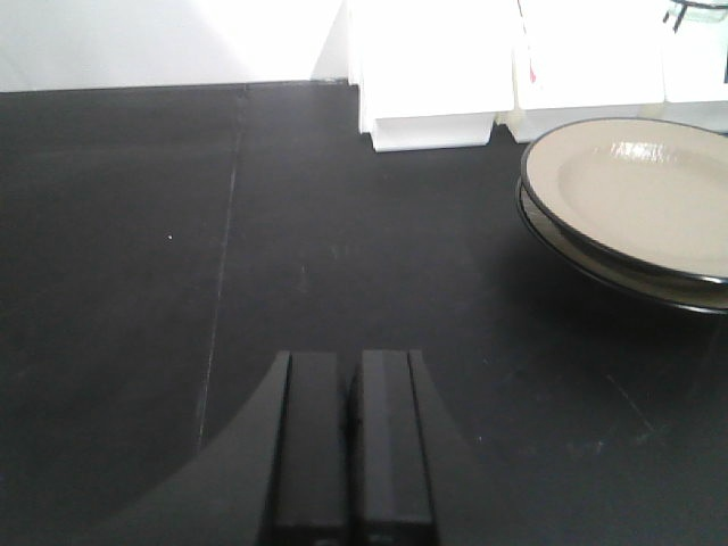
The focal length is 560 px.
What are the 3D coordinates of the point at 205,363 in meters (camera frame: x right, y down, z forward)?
(-0.104, 0.081, 0.404)

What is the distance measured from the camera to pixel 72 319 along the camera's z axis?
1.444 feet

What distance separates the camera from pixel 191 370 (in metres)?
0.40

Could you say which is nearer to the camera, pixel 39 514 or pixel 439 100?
pixel 39 514

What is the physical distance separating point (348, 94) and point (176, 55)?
0.23 m

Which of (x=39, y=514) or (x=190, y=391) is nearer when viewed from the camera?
(x=39, y=514)

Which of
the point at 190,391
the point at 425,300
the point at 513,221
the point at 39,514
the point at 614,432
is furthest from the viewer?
the point at 513,221

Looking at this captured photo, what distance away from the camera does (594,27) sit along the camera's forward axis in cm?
65.4

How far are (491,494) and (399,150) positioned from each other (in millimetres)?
573

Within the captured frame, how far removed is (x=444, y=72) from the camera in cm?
59.9

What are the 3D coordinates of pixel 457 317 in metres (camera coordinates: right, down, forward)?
(0.082, 0.052, 0.433)

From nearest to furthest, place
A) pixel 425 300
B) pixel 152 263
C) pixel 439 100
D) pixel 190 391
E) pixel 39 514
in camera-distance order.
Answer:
pixel 39 514, pixel 190 391, pixel 425 300, pixel 152 263, pixel 439 100

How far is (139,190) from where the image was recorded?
57.7cm

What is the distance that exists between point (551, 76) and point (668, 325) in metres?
0.30

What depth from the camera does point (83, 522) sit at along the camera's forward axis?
319mm

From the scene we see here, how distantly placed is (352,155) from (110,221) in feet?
0.84

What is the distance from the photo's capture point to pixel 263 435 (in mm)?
89

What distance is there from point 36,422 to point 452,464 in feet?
1.21

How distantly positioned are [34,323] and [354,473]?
0.43m

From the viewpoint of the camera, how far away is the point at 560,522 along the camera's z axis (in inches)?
12.31

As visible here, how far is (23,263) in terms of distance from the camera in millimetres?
492

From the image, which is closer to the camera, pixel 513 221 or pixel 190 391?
pixel 190 391

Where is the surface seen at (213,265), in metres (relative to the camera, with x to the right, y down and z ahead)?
(-0.118, 0.014, 0.486)
